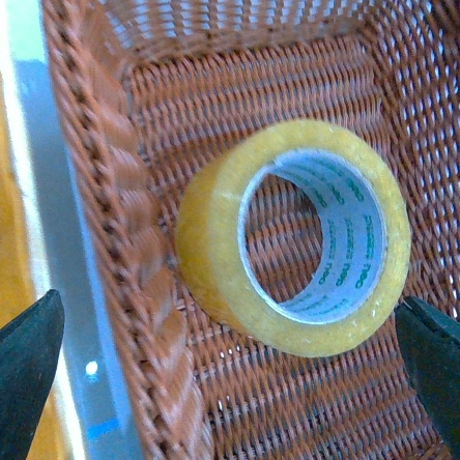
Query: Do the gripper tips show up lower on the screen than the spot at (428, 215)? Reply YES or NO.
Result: YES
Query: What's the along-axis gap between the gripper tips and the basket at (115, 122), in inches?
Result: about 4.5 in
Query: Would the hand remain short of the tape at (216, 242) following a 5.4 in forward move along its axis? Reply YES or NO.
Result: NO
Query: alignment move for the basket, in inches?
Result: left by 1.7 in, up by 0.5 in
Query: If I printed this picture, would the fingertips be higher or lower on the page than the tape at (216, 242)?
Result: lower
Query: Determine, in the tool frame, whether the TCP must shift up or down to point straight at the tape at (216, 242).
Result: down
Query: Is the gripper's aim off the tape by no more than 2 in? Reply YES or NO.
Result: YES
